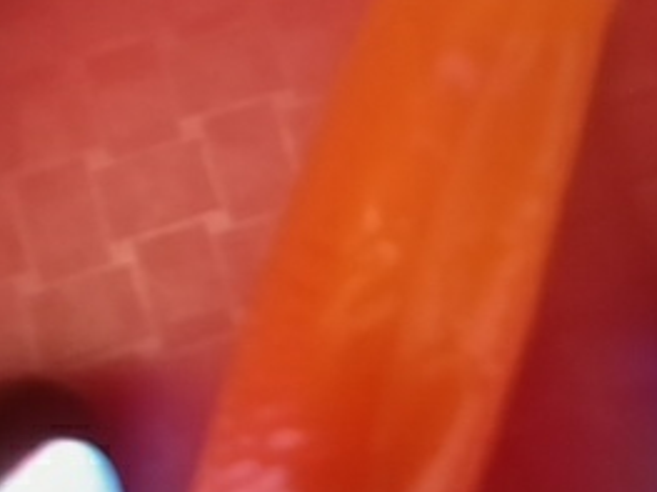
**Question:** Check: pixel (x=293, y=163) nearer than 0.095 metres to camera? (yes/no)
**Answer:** yes

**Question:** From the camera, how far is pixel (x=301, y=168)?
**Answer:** About 0.072 metres from the camera.

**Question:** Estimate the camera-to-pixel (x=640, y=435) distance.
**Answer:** It's 0.068 metres away.

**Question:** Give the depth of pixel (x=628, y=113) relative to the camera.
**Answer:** It's 0.070 metres away.

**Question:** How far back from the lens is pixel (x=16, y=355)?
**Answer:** Maybe 0.073 metres.

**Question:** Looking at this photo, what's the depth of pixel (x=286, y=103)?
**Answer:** 0.072 metres.

